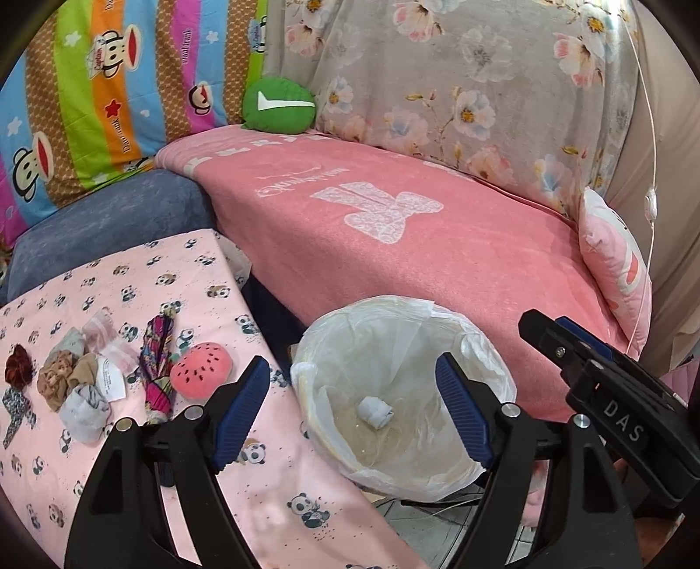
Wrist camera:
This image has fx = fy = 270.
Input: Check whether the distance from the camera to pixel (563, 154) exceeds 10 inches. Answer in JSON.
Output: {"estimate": true}
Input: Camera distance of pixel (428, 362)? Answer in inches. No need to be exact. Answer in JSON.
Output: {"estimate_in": 16}
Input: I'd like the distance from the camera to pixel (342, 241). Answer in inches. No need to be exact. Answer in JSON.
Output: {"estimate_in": 17}
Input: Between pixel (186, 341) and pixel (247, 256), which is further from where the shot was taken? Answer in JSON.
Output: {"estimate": "pixel (247, 256)"}
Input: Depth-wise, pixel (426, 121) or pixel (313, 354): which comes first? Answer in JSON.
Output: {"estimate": "pixel (313, 354)"}
